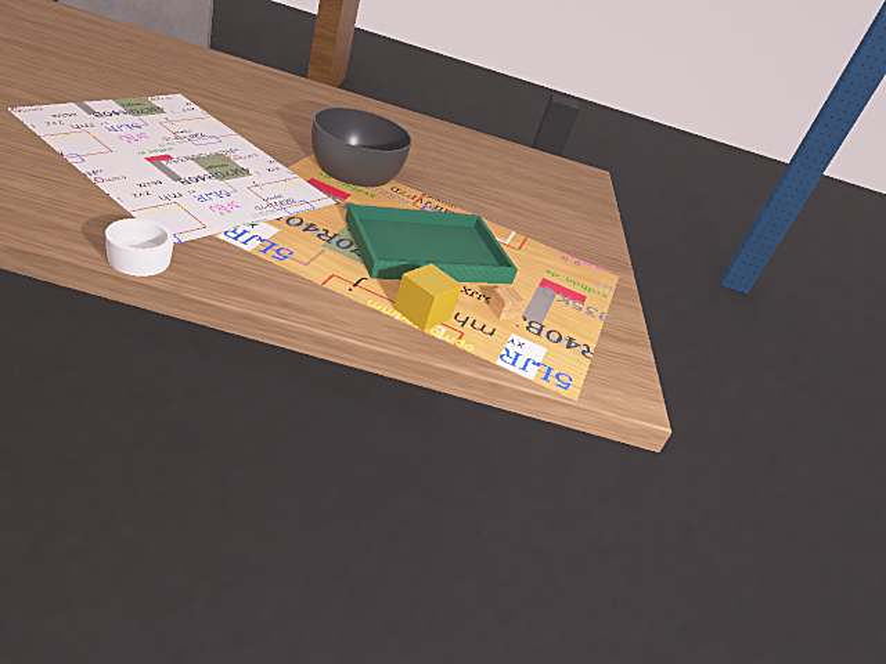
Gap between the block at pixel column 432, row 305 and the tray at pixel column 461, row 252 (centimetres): 2.9 centimetres
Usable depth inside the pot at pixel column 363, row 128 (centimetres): 4.8 centimetres
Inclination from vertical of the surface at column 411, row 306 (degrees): 0 degrees
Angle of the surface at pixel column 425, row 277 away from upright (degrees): 90 degrees
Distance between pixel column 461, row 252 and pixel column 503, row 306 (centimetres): 11.3 centimetres
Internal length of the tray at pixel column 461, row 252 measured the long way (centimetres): 14.9 centimetres
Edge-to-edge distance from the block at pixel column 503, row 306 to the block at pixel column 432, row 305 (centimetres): 5.1 centimetres
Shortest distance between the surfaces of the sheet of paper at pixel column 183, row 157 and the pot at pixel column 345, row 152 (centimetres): 3.3 centimetres
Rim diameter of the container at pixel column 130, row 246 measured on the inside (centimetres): 4.4 centimetres
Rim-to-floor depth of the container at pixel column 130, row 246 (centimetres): 1.9 centimetres
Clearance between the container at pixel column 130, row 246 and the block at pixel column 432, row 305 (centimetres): 19.9 centimetres
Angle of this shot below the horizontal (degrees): 35 degrees
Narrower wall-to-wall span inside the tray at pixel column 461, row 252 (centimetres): 10.3 centimetres
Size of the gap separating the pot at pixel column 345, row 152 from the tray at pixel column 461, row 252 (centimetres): 6.9 centimetres
